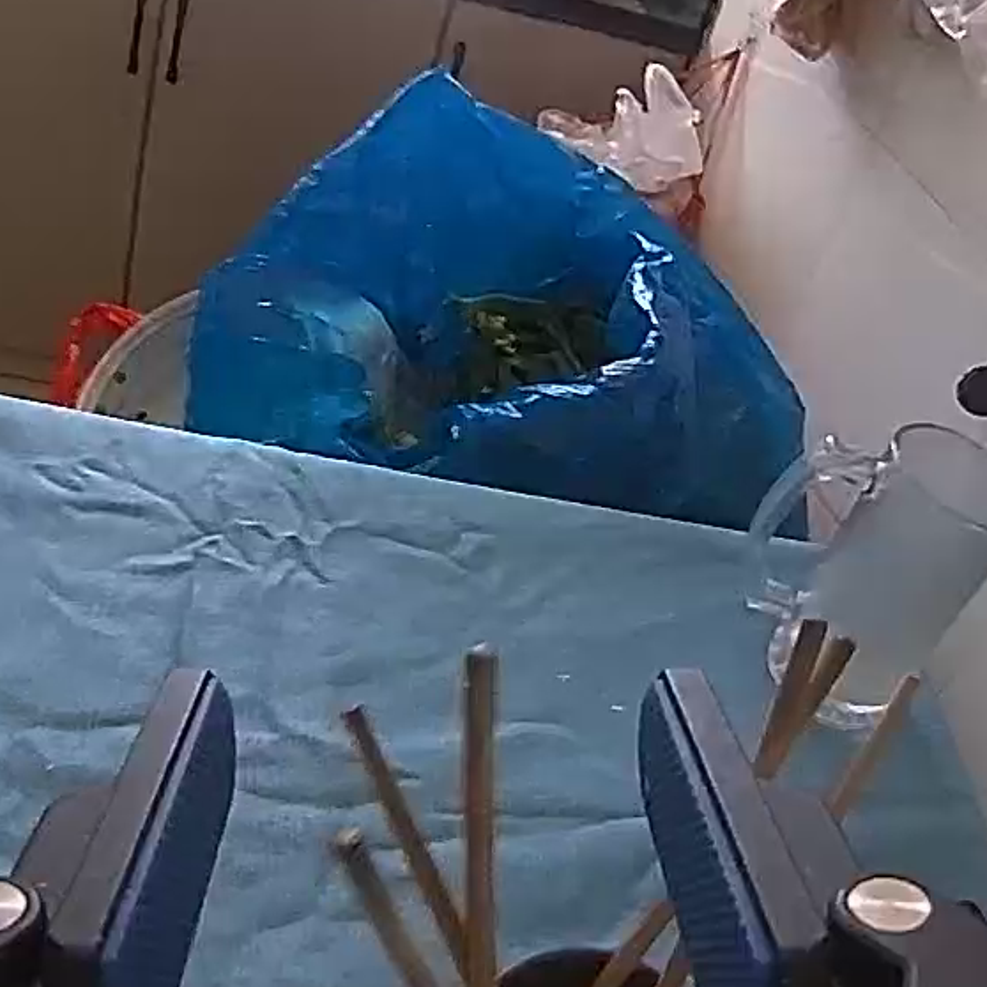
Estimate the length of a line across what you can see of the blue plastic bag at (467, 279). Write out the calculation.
True span ≈ 39.3 cm
Opposite edges: (249, 237), (758, 335)
Apparent span = √((758 - 249)² + (335 - 237)²) = 518 px
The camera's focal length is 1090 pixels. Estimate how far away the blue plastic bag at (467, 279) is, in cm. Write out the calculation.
Distance = focal length · true span / apparent span = 1090 · 39.3 / 518 = 82.7 cm
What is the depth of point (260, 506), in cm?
55.9
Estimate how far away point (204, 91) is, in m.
1.389
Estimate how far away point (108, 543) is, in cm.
50.9
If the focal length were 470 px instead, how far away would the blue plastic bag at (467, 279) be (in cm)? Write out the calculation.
Distance = focal length · true span / apparent span = 470 · 39.3 / 518 = 35.7 cm
